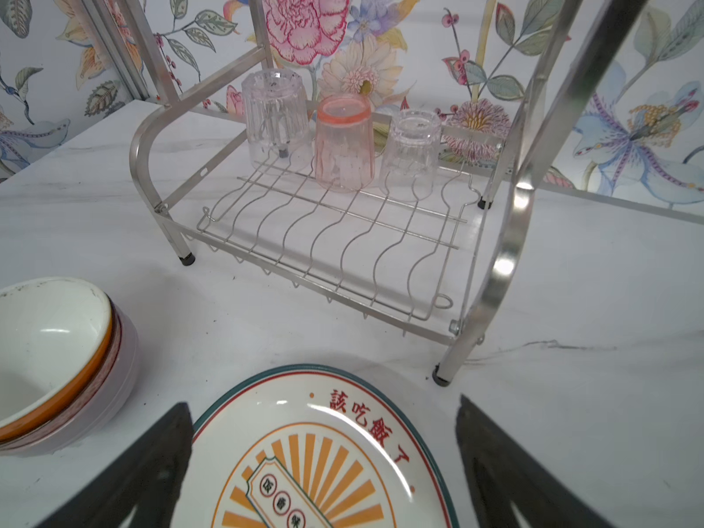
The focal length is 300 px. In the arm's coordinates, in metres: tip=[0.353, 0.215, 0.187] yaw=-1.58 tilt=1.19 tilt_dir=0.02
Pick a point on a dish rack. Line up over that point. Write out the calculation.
Dish rack: at (310, 233)
Spot straight below the gripper: (333, 478)
Offset right in the picture: about -0.022 m
Offset up in the picture: about 0.243 m
Picture right, in the arm's axes = (cos(yaw), sin(yaw)) = (cos(-1.58), sin(-1.58)) = (-0.009, -1.000)
Picture up, in the arm's axes = (-sin(yaw), cos(yaw)) = (1.000, -0.009)
Move = offset right * picture right + offset up * picture up = -0.022 * (-0.009, -1.000) + 0.243 * (1.000, -0.009) = (0.243, 0.020) m
New position = tip + move = (0.353, 0.215) + (0.243, 0.020) = (0.596, 0.235) m
Distance to move = sqrt(0.243^2 + 0.020^2) = 0.244 m
Already lined up (within 0.02 m)? 0.244 >= 0.02, so no
